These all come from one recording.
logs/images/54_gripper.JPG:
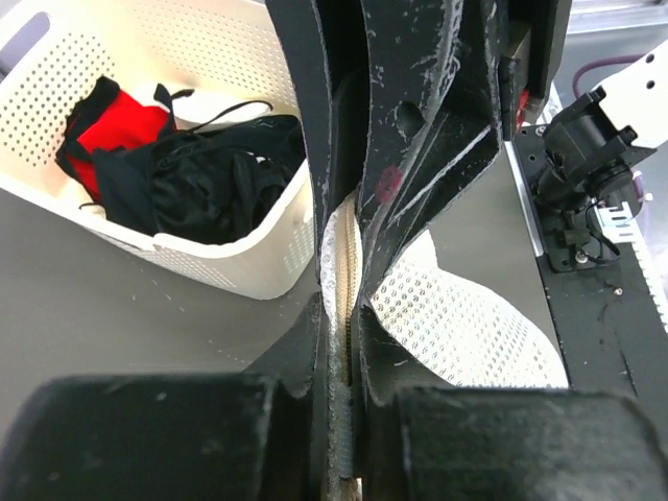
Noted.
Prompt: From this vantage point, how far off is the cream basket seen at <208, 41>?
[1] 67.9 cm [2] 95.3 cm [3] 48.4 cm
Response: 3

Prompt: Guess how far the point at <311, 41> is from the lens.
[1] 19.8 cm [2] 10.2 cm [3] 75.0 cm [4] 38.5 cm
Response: 2

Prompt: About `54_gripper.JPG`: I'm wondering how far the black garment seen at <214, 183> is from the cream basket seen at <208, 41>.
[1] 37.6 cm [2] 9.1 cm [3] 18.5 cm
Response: 3

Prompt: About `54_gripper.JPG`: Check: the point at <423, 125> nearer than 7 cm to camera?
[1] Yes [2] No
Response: 2

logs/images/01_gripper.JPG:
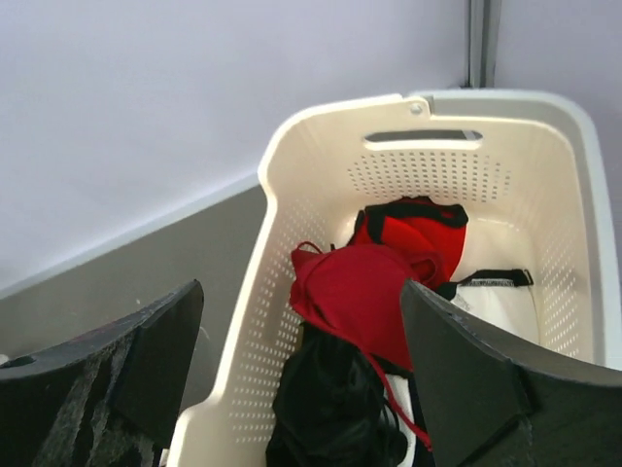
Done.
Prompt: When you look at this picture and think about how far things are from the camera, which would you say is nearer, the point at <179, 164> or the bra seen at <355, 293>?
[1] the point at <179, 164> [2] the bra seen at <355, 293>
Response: 2

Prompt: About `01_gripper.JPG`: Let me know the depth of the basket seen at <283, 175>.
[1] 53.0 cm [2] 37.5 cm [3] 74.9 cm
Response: 2

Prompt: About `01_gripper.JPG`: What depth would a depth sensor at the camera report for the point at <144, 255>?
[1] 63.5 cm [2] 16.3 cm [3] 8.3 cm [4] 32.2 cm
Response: 1

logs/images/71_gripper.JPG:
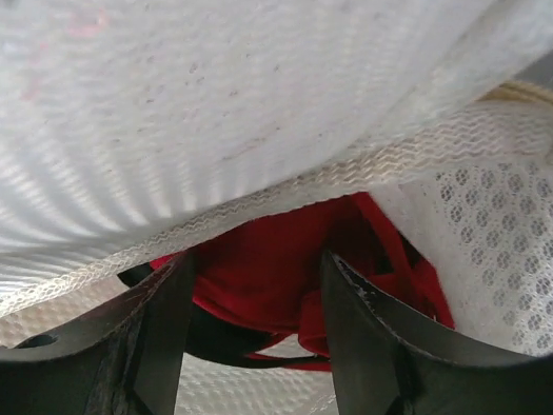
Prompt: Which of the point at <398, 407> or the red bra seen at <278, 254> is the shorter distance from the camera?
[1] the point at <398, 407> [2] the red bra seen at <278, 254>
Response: 1

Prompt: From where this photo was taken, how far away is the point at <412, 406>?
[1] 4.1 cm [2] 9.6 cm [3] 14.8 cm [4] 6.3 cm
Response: 4

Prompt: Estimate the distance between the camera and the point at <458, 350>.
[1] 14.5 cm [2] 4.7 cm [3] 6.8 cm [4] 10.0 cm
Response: 3

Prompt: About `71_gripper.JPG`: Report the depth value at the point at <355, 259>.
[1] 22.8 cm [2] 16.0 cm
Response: 2

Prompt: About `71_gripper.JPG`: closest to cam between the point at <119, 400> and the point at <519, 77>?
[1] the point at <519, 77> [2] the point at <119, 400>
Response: 2

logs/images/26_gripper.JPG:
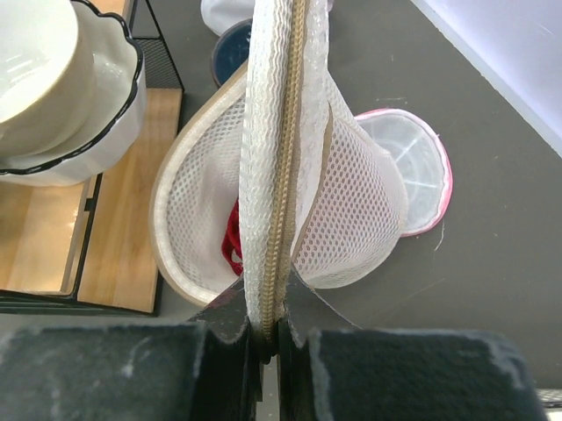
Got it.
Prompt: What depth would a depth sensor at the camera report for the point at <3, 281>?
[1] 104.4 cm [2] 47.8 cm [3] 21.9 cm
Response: 3

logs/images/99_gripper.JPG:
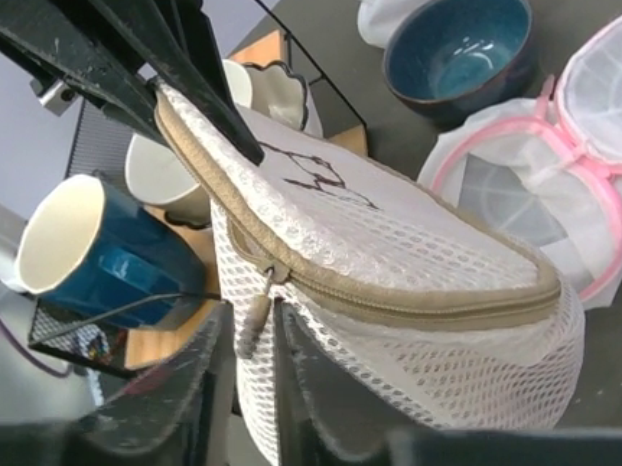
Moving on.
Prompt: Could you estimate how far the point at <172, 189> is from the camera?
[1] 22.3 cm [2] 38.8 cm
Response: 2

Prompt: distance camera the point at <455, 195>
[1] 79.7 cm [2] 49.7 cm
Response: 2

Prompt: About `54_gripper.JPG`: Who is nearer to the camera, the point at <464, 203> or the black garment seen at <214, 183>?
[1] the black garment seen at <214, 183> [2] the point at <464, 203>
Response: 1

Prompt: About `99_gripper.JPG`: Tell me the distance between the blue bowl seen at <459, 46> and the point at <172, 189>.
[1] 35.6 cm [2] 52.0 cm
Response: 1

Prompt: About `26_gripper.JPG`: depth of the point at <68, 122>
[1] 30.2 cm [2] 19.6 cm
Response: 2

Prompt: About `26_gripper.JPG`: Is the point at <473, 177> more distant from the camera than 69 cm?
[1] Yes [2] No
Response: 2

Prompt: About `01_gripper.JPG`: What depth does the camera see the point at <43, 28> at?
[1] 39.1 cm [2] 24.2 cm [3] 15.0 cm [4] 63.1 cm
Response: 1

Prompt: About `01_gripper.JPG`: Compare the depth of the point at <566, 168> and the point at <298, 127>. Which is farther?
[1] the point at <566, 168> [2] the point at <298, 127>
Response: 2

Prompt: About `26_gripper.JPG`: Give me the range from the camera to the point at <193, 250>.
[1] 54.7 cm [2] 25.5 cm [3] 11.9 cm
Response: 2

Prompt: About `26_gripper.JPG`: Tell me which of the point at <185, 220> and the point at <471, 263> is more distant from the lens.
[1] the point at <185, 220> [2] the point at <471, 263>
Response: 2

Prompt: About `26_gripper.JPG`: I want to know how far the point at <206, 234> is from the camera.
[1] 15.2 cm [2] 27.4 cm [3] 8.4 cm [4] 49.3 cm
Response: 2

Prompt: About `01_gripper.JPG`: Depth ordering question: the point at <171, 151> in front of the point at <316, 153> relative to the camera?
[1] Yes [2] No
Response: 2

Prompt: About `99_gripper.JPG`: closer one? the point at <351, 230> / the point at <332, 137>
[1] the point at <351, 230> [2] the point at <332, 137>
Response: 1

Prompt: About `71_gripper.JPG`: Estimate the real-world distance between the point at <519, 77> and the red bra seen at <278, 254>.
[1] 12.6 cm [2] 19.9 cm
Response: 1

